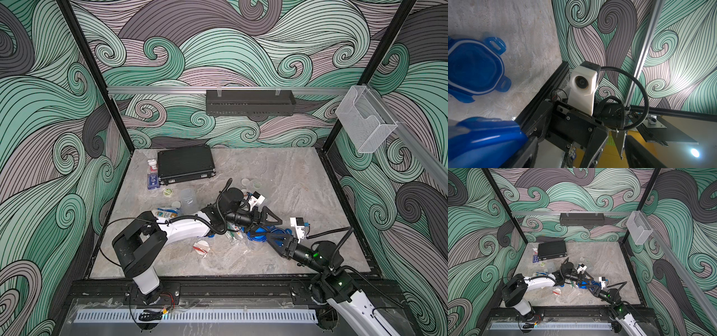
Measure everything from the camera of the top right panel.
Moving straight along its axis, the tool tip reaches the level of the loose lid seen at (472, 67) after 8 centimetres.
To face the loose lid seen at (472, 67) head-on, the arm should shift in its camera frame up.
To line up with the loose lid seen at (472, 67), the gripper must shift left.
